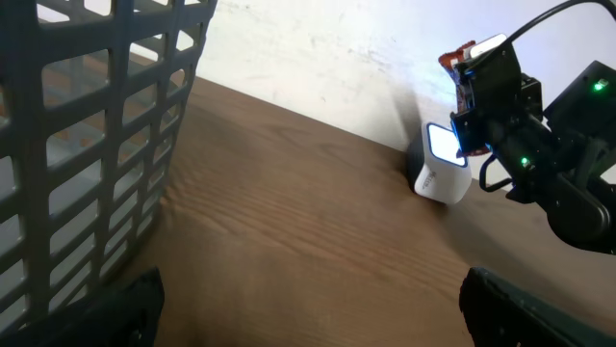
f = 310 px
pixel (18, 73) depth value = 3 inches
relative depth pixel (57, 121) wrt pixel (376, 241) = -11 inches
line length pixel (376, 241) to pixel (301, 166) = 6 inches
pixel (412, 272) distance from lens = 14 inches
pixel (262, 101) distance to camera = 23 inches
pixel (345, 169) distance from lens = 19 inches
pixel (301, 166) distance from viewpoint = 18 inches
